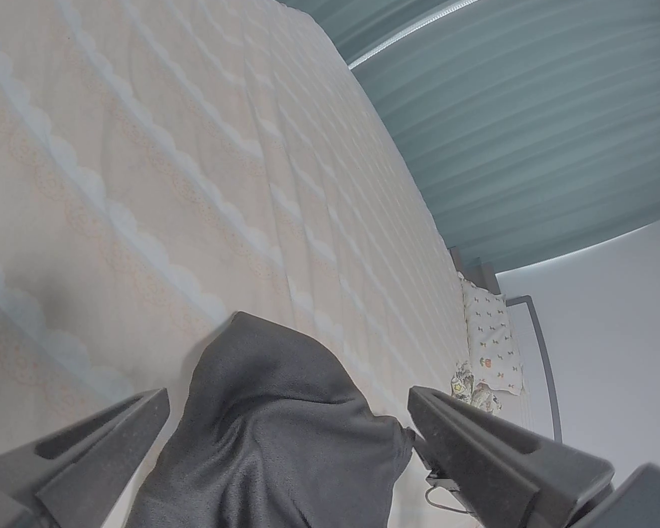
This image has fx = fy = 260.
(1) At what distance from the camera does the surface at 434,308 appear?
Solution: 30.3 inches.
(2) what is distance between the surface at 140,44 and the surface at 231,32
Solution: Approximately 7.3 inches.
(3) I'd like to know the distance between the surface at 269,217 and the surface at 276,239.
Solution: I get 0.9 inches.
(4) What depth does the camera see the surface at 140,44 at?
Solution: It's 5.8 inches away.
(5) What distance is there between the surface at 434,308 and the surface at 272,47?
Solution: 30.3 inches or so.
(6) Looking at this photo, is the surface at 272,47 or the surface at 269,217 farther from where the picture was taken?
Solution: The more distant is the surface at 272,47.
